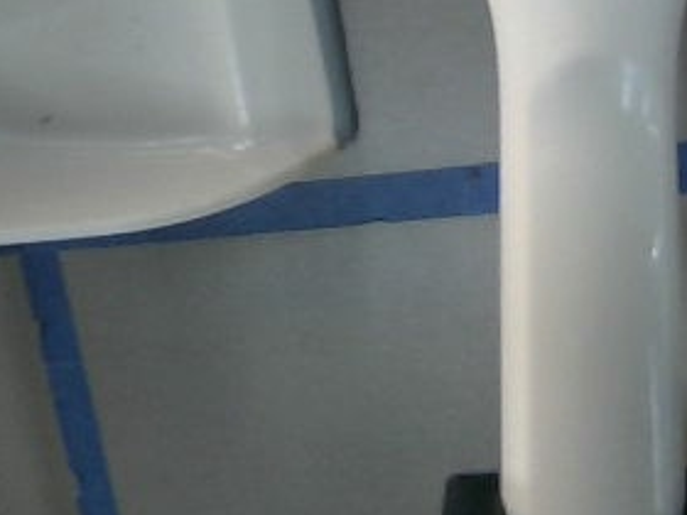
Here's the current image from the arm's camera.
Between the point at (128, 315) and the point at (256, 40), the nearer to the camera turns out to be the point at (256, 40).
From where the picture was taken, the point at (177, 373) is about 25.4 cm away.
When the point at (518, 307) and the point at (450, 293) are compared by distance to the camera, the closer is the point at (518, 307).
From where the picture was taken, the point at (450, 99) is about 21.2 cm away.
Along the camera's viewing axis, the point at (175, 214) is 22.5 cm out.
